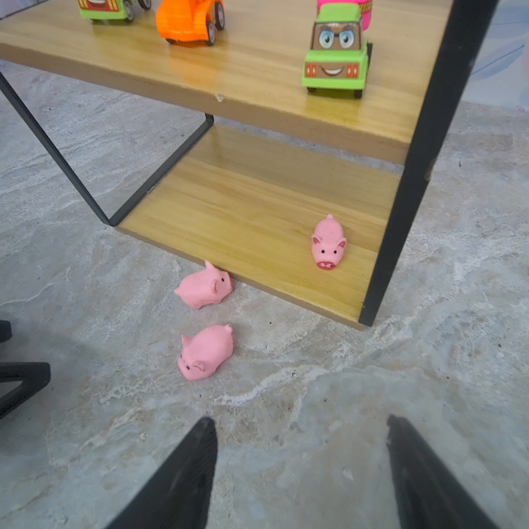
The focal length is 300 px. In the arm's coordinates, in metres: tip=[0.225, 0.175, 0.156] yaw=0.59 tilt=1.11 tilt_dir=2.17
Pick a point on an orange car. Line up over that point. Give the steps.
Orange car: at (188, 19)
Going straight down, the gripper lands at: (301, 470)
Offset right in the picture ≈ -0.060 m
Offset up in the picture ≈ 0.185 m
Picture right, in the arm's axes = (cos(yaw), sin(yaw)) = (cos(0.59), sin(0.59)) = (0.831, 0.556)
Picture up, in the arm's axes = (-sin(yaw), cos(yaw)) = (-0.556, 0.831)
Move = offset right · picture right + offset up · picture up = -0.060 · (0.831, 0.556) + 0.185 · (-0.556, 0.831) = (-0.153, 0.120) m
Target = tip + move = (0.225, 0.175) + (-0.153, 0.120) = (0.072, 0.295) m
Length of the move = √((-0.153)² + 0.120²) = 0.194 m
Lined up before moving (within 0.02 m)? 0.194 ≥ 0.02, so no
